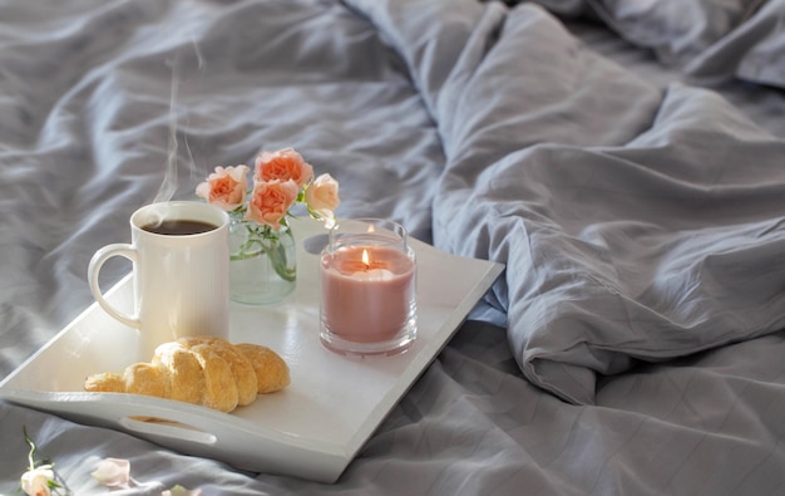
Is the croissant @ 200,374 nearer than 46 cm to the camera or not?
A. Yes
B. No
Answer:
B.
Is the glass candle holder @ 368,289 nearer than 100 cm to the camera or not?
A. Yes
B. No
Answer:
B.
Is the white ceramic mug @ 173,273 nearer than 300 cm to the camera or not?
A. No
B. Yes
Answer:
B.
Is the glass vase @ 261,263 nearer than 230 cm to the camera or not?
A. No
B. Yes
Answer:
B.
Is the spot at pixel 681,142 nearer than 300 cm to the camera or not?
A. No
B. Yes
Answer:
B.
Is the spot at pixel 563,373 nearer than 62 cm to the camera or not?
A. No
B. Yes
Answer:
A.
